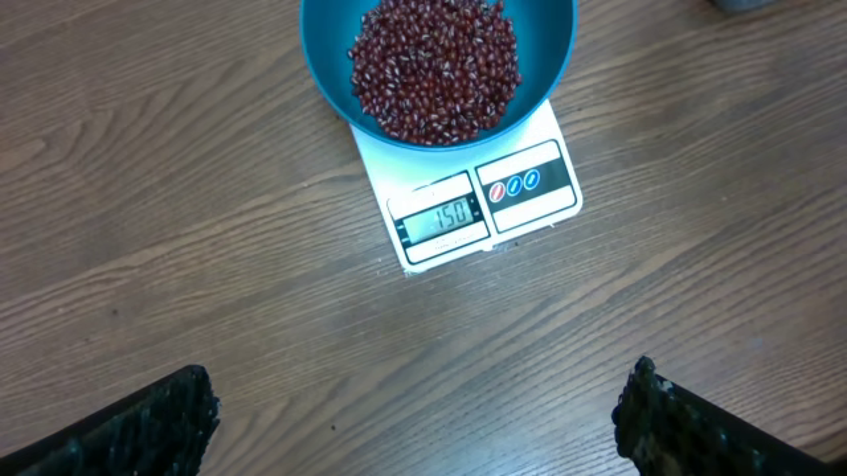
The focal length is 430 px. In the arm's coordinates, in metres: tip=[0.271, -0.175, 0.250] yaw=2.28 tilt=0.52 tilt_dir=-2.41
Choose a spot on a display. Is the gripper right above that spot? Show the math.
Display: at (447, 217)
Going straight down, the gripper lands at: (426, 302)
Error right in the picture ≈ 0.016 m
Error up in the picture ≈ 0.068 m
Picture right, in the arm's axes = (cos(yaw), sin(yaw)) = (cos(2.28), sin(2.28)) = (-0.651, 0.759)
Picture up, in the arm's axes = (-sin(yaw), cos(yaw)) = (-0.759, -0.651)
Move = error right × picture right + error up × picture up = 0.016 × (-0.651, 0.759) + 0.068 × (-0.759, -0.651) = (-0.062, -0.032) m
New position = tip + move = (0.271, -0.175) + (-0.062, -0.032) = (0.209, -0.207) m
Length of the move = √((-0.062)² + (-0.032)²) = 0.070 m
Lined up (within 0.02 m)? 0.070 ≥ 0.02, so no
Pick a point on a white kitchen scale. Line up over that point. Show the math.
White kitchen scale: at (469, 197)
Going straight down, the gripper lands at: (426, 302)
Error right in the picture ≈ 0.032 m
Error up in the picture ≈ 0.083 m
Picture right, in the arm's axes = (cos(yaw), sin(yaw)) = (cos(2.28), sin(2.28)) = (-0.651, 0.759)
Picture up, in the arm's axes = (-sin(yaw), cos(yaw)) = (-0.759, -0.651)
Move = error right × picture right + error up × picture up = 0.032 × (-0.651, 0.759) + 0.083 × (-0.759, -0.651) = (-0.084, -0.030) m
New position = tip + move = (0.271, -0.175) + (-0.084, -0.030) = (0.187, -0.205) m
Length of the move = √((-0.084)² + (-0.030)²) = 0.089 m
Lined up before the move (within 0.02 m)? 0.089 ≥ 0.02, so no
